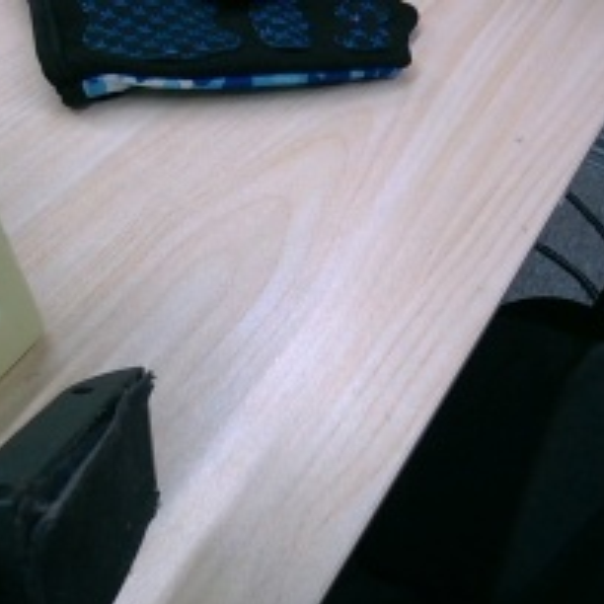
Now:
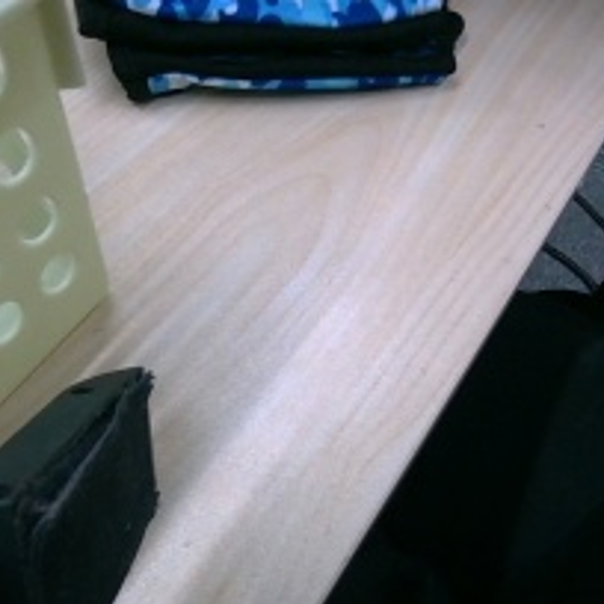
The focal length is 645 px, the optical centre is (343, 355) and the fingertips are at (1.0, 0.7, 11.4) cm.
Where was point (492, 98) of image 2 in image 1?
[468, 110]
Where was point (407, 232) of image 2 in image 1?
[372, 259]
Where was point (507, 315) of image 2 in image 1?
[481, 348]
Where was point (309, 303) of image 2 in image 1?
[263, 341]
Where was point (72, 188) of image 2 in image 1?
out of view
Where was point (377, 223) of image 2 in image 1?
[338, 249]
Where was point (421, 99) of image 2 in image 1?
[390, 110]
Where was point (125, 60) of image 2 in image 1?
[57, 64]
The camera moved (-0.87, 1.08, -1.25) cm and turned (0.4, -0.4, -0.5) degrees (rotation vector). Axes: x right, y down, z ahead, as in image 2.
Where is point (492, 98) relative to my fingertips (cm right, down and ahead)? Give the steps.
In image 1: (468, 110)
Lens distortion: small
With the camera's turn undone = (468, 110) rotated by (-0.4, 0.4, 0.5) degrees = (474, 116)
Parallax in x = 474 - 492 = -18 px
Pixels from centre = 474 - 343 = 131 px
Depth = (focal length × move right - pixels from centre × move ahead) / parallax = (645 × (-0.87) - 131 × (-1.25)) / (-18) = (-561.15 - (-163.75)) / (-18) = -397.4 / (-18) = 22.1 cm
Right of the camera = (x - centre x) × depth / focal length = (492 - 343) × 22.1 / 645 = 5.1 cm
Down from the camera = (y - centre y) × depth / focal length = (98 - 355) × 22.1 / 645 = -8.8 cm
From the fingertips = (right, down, depth) - fingertips = (5.1, -8.8, 22.1) - (1.0, 0.7, 11.4) = (4.1, -9.5, 10.7) cm
Between the fingers? no
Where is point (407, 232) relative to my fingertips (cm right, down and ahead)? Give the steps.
In image 1: (372, 259)
Lens distortion: small
With the camera's turn undone = (372, 259) rotated by (-0.4, 0.4, 0.5) degrees = (377, 264)
Parallax in y = 264 - 232 = 32 px
Pixels from centre = 264 - 355 = -91 px
Depth = (focal length × move down - pixels from centre × move ahead) / parallax = (645 × 1.08 - (-91) × (-1.25)) / 32 = (696.6 - 113.75) / 32 = 582.85 / 32 = 18.2 cm
Right of the camera = (x - centre x) × depth / focal length = (407 - 343) × 18.2 / 645 = 1.8 cm
Down from the camera = (y - centre y) × depth / focal length = (232 - 355) × 18.2 / 645 = -3.5 cm
From the fingertips = (right, down, depth) - fingertips = (1.8, -3.5, 18.2) - (1.0, 0.7, 11.4) = (0.8, -4.2, 6.8) cm
Between the fingers? no
